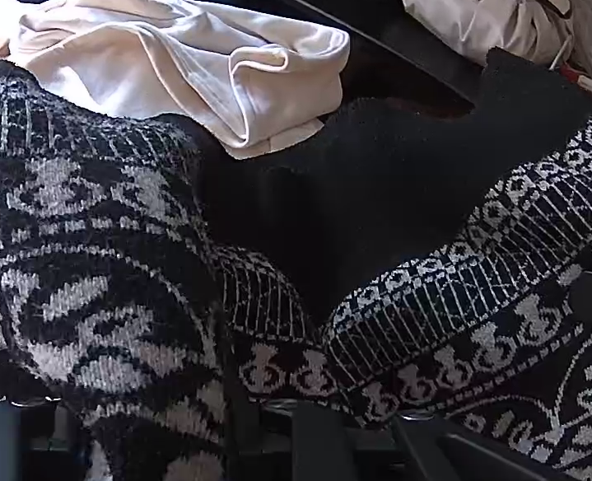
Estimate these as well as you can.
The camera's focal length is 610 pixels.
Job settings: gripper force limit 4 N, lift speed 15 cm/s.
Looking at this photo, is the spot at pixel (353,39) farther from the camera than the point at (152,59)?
Yep.
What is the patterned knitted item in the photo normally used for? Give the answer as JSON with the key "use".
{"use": "wearing to keep warm"}
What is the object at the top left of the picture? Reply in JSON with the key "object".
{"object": "folded cream cloth"}
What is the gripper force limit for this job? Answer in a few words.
4 N
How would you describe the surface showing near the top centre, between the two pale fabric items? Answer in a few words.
A dark, blackish surface
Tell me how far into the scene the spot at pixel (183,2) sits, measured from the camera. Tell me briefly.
About 0.567 m from the camera.
